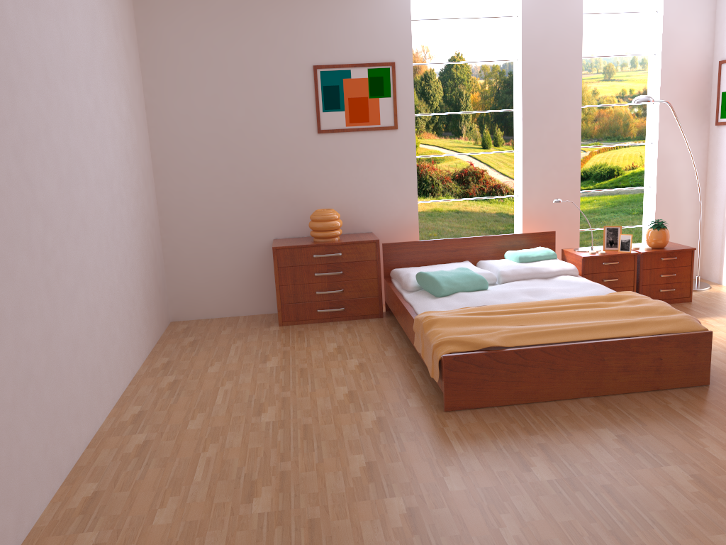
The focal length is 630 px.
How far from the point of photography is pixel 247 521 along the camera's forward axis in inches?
91.7

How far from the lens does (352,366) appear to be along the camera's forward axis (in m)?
3.89

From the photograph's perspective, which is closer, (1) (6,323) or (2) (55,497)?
(1) (6,323)

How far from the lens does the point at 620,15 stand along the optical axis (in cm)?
684

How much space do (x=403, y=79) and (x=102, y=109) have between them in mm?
2335

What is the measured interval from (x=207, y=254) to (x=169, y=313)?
0.58 meters

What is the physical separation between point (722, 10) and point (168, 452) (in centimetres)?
530

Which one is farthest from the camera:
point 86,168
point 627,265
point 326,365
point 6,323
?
point 627,265

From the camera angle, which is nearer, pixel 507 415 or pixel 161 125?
pixel 507 415

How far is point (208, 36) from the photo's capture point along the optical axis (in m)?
4.76

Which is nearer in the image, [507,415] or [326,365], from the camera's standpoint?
[507,415]

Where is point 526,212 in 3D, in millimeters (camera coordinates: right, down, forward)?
(1383, -507, 5320)

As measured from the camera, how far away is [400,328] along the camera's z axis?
15.2 ft

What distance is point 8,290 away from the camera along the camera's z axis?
7.59ft

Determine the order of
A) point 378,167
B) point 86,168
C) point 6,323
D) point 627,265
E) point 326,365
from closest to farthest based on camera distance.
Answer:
point 6,323, point 86,168, point 326,365, point 627,265, point 378,167

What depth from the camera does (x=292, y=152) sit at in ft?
16.4

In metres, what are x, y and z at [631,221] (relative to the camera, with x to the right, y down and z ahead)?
(3.09, -0.58, 7.25)

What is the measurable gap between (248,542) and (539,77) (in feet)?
14.0

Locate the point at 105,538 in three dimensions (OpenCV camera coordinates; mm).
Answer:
(-927, 960, 2267)

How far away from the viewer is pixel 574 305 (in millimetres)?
3697

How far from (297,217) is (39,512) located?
309 cm

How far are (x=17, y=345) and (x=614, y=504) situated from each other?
2.29m

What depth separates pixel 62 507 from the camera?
2.49 metres
